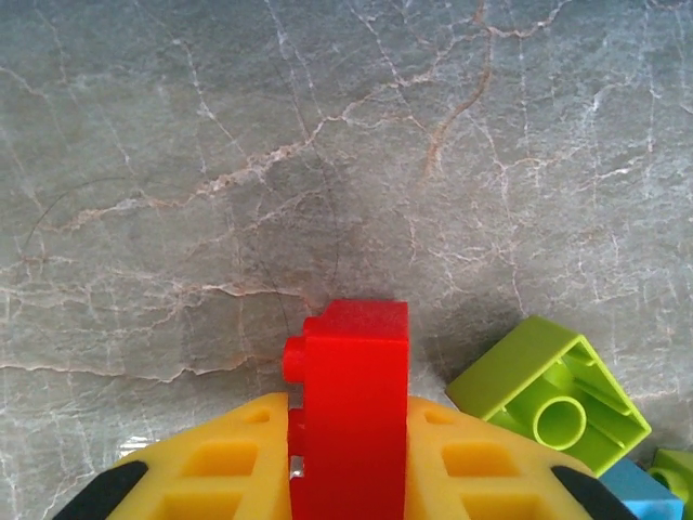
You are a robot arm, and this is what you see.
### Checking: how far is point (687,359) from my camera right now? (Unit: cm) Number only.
12.5

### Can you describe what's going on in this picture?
A gripper with yellow fingers is holding a red plastic toy brick above a grey, stone-look surface with pale and brownish veins. To the right lies a lime green brick with its hollow underside showing. Parts of a blue brick and another green one are visible in the lower right corner.

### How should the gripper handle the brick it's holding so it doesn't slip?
Keep a steady, even grip on its opposite sides and move it slowly.

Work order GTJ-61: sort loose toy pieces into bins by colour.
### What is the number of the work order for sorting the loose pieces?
The work order number is GTJ-61.

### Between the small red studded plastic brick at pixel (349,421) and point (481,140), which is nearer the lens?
small red studded plastic brick at pixel (349,421)

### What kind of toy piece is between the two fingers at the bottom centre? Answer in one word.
Brick

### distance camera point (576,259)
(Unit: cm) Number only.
11.6

